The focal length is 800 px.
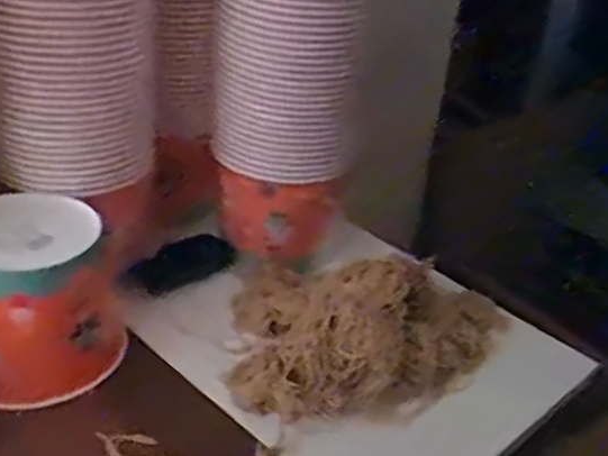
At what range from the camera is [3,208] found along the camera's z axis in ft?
2.43

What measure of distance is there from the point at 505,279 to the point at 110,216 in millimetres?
501

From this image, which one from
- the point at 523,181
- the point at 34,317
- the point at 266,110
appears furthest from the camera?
the point at 266,110

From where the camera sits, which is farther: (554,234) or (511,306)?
(511,306)

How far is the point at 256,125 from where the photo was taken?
104.7cm

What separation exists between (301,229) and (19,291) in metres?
0.35

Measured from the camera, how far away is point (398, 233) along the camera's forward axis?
106.7 centimetres

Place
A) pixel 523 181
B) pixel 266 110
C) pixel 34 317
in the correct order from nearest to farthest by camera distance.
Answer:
pixel 34 317
pixel 523 181
pixel 266 110

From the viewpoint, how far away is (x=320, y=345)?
0.78 m

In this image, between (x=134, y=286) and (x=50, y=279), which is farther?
(x=134, y=286)

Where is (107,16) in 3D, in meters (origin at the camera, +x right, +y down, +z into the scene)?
(-0.202, -0.218, 0.827)

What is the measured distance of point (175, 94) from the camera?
2.946ft

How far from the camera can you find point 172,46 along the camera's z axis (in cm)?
89.3

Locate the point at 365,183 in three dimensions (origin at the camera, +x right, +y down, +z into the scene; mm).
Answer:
(81, -58, 1047)

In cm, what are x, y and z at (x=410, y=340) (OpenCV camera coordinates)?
(10.7, 11.3, 80.6)

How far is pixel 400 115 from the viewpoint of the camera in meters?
0.91

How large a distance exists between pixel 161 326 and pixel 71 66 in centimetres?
29.7

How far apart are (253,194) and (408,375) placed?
0.946 feet

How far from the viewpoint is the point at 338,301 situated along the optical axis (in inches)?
31.06

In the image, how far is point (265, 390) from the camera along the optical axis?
753mm

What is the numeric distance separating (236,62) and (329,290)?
0.32m

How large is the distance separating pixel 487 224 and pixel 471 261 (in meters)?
0.09

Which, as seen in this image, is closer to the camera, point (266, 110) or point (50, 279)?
point (50, 279)
